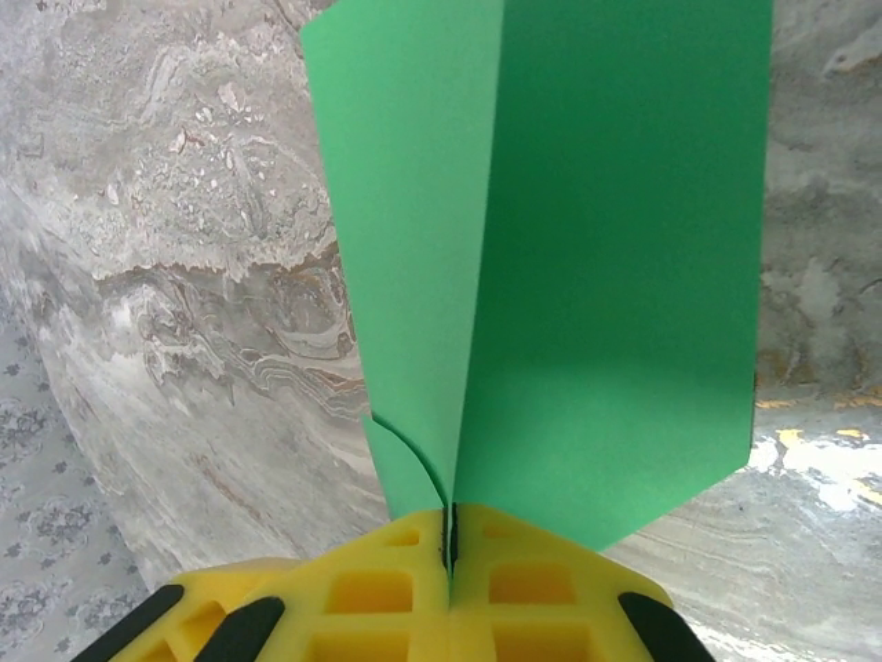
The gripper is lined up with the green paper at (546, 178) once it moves 0.02 metres right and 0.06 metres up.
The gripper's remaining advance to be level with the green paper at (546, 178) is 0.03 metres.
